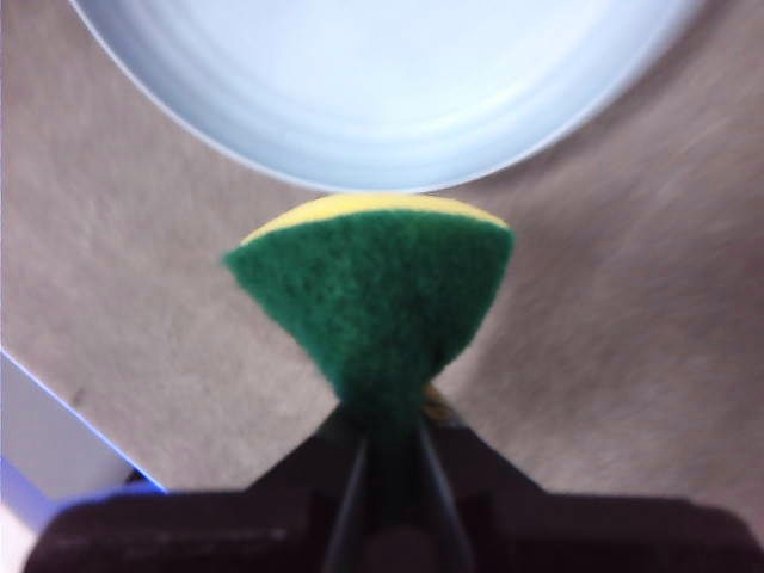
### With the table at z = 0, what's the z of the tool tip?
~9.0 centimeters

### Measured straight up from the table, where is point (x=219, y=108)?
~1.8 centimeters

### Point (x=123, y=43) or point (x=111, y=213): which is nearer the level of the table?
point (x=111, y=213)

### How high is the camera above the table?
~22.5 centimeters

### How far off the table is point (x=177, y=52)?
~2.4 centimeters

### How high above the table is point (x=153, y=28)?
~2.6 centimeters

